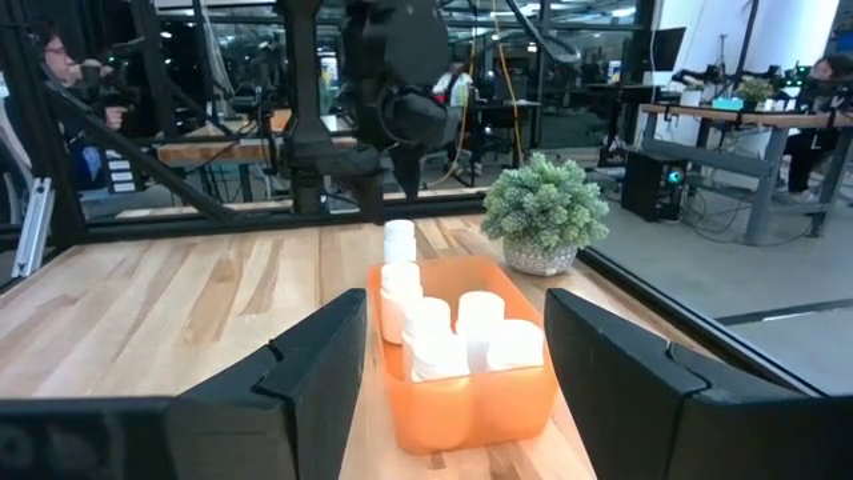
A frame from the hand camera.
**Question:** Fingertips: closer than 7.1 inches to the bottle located at 401,291? Yes or no?
**Answer:** no

**Question:** find the forward offset of the white cap located at 440,351 from the fingertips along the gripper's axis
**Answer:** Approx. 6.4 inches.

